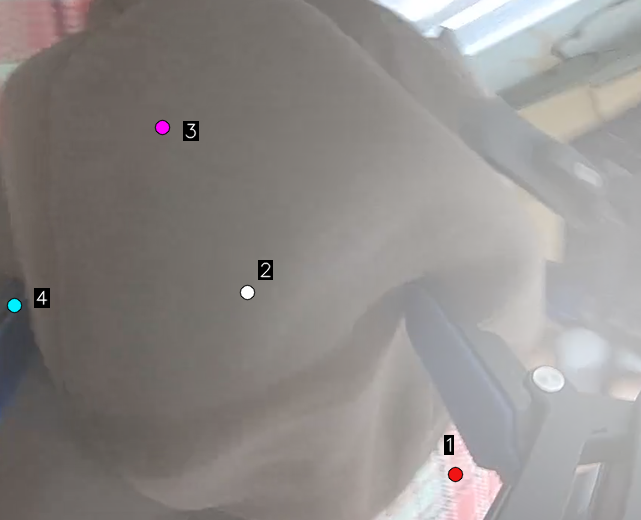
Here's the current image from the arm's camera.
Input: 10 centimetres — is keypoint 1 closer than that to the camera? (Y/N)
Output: N
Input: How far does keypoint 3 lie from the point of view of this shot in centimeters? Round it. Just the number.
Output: 9
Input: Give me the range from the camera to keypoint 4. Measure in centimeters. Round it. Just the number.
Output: 8
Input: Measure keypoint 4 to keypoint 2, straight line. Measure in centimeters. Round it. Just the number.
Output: 5
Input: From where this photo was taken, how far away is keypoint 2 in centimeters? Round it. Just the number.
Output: 9
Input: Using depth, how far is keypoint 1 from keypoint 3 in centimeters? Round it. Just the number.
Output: 34
